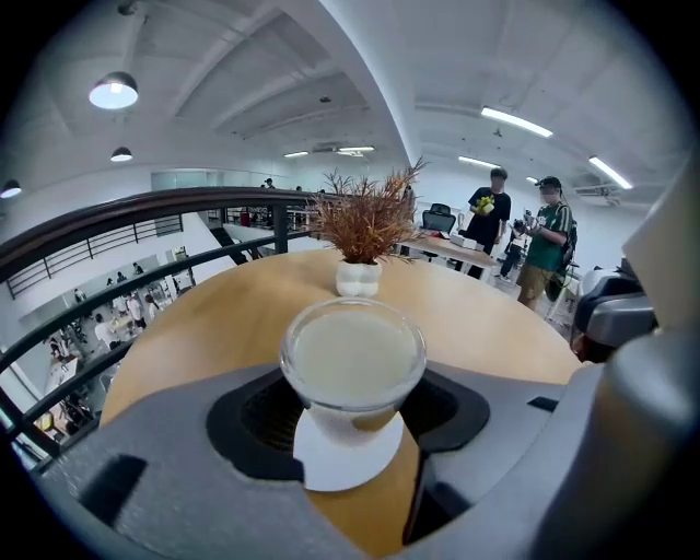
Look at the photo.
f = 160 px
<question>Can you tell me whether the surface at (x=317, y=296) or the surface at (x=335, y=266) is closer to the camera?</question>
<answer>surface at (x=317, y=296)</answer>
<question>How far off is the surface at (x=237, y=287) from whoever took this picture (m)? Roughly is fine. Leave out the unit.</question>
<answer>0.3</answer>
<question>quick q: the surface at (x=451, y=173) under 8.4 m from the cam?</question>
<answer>yep</answer>
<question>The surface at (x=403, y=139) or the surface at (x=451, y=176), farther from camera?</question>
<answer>surface at (x=451, y=176)</answer>
